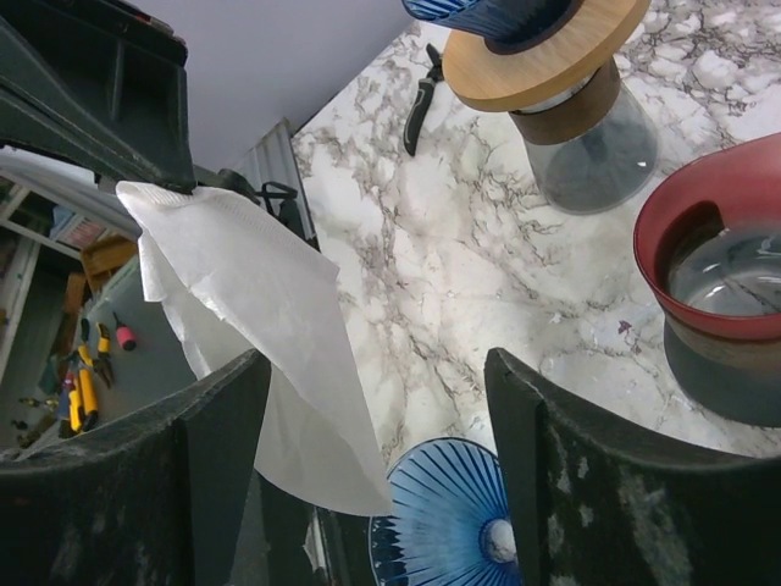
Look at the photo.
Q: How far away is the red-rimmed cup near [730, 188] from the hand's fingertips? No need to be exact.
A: approximately 17 centimetres
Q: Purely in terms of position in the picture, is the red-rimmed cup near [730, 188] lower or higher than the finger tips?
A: higher
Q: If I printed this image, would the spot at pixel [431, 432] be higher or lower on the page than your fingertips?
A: lower
